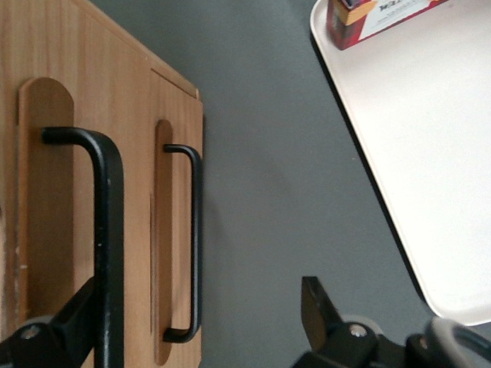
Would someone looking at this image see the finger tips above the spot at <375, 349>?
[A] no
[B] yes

B

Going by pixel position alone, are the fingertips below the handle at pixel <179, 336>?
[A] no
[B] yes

A

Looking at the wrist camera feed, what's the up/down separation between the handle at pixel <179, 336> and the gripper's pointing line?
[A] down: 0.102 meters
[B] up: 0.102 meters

A

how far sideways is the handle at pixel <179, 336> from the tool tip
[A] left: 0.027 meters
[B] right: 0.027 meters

A

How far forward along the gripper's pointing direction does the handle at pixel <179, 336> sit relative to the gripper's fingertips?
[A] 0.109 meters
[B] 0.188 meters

A

